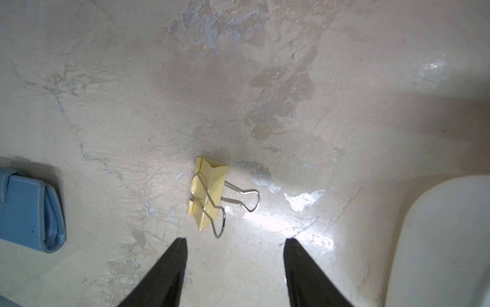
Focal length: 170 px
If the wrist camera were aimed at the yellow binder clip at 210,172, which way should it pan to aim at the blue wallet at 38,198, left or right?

left

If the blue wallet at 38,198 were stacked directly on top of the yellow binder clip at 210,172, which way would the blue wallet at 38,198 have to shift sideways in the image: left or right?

right

